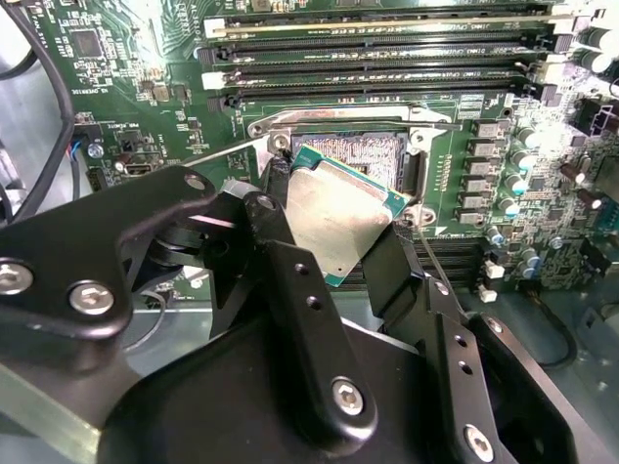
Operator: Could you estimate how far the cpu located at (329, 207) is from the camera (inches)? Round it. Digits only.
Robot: 6
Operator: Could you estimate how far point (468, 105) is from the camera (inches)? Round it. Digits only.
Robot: 7
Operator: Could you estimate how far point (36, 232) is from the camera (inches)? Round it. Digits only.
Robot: 3
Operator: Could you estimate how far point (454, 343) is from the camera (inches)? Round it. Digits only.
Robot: 3
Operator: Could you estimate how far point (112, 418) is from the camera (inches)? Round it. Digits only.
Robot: 2
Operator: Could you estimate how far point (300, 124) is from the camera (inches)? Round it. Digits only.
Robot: 8
